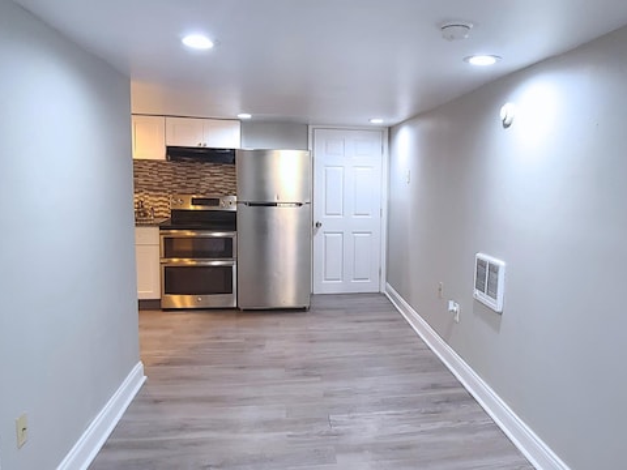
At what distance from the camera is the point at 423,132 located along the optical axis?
4066mm

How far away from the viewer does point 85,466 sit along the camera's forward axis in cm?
214

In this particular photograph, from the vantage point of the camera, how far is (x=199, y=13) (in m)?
1.66

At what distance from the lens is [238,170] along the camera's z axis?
462 centimetres

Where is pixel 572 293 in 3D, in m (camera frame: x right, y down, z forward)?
(1.18, 0.27, 2.05)

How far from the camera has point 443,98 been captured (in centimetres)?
334

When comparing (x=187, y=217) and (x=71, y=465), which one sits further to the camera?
(x=187, y=217)

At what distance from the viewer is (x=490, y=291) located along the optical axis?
9.08 feet

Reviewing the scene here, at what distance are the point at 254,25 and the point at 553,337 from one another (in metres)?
1.99

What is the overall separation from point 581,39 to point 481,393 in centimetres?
208

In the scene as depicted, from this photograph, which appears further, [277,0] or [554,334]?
[554,334]

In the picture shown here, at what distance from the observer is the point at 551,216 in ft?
7.25

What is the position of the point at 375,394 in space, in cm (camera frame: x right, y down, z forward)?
(41, 106, 295)

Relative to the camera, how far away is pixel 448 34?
1.82 metres

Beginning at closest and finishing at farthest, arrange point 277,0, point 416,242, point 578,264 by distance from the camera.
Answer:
point 277,0 < point 578,264 < point 416,242

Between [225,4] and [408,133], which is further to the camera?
[408,133]

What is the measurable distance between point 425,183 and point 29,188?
10.4ft

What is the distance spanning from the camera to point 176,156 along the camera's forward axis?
4616 millimetres

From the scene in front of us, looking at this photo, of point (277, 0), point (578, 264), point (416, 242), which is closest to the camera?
point (277, 0)

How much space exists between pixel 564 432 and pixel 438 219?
194 centimetres

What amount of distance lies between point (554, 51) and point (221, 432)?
260cm

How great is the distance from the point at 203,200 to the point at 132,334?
2130mm

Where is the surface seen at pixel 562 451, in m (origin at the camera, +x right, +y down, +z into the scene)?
(1.16, 1.01, 2.09)
